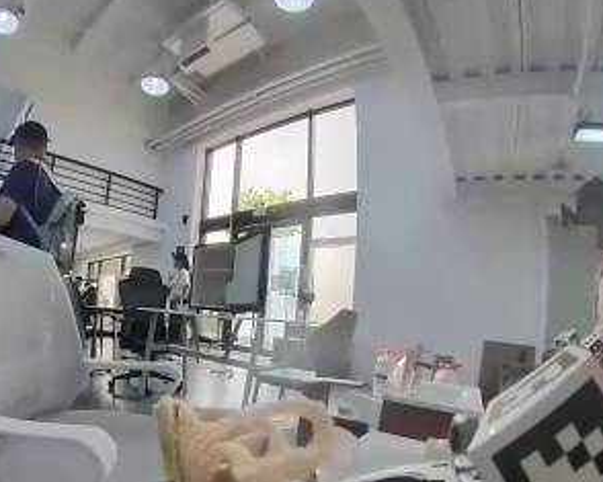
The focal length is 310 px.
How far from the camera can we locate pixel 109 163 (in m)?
5.63

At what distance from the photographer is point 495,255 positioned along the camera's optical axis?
3701 mm

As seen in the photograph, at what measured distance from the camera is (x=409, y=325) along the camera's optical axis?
392.5 cm

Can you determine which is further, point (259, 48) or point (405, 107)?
point (259, 48)

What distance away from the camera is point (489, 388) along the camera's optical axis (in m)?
3.26

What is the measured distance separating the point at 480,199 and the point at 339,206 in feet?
6.46

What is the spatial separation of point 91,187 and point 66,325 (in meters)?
5.89

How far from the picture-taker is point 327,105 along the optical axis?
215.99 inches

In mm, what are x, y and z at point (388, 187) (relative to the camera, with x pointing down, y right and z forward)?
(-732, 1174, 4440)

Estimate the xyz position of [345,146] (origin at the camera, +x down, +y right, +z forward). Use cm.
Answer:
(-149.5, 71.4, 520.3)

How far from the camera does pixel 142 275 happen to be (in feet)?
8.82

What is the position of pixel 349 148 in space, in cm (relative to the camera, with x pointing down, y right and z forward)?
(-144.8, 77.0, 515.4)

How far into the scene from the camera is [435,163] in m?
3.17

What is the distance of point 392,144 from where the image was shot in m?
4.53

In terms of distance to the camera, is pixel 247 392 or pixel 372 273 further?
pixel 372 273

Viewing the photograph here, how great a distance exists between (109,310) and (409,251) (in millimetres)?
3617

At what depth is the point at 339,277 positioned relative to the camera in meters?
4.77

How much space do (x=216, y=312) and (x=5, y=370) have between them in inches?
67.89

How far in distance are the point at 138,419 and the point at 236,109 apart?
587.6cm

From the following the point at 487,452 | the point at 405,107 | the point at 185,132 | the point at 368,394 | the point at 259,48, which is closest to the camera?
the point at 487,452

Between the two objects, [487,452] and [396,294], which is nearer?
[487,452]

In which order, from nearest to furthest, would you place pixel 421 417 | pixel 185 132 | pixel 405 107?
pixel 421 417, pixel 405 107, pixel 185 132

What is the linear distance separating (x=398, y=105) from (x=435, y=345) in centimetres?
325.9
